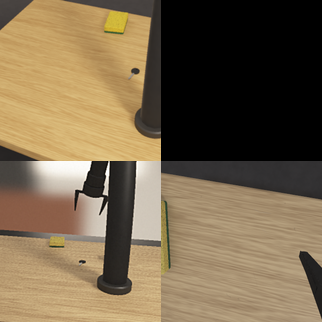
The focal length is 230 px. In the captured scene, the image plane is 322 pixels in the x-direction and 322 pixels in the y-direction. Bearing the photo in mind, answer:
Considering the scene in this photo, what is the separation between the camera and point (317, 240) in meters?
0.295

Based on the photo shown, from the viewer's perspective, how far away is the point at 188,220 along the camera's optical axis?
0.985ft

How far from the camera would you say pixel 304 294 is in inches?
12.31

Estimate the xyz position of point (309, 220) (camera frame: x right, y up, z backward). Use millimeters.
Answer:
(84, 27, -290)

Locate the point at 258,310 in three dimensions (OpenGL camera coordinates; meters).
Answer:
(0.023, -0.094, -0.323)

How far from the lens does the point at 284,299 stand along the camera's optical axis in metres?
0.316

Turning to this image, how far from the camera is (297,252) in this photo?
0.300 meters

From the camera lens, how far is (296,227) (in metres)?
0.293

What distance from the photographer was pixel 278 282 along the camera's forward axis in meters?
0.311

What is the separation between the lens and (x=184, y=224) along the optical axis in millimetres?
302

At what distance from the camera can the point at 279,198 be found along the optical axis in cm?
28.7

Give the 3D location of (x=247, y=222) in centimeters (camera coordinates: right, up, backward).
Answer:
(0.8, 2.5, -29.6)
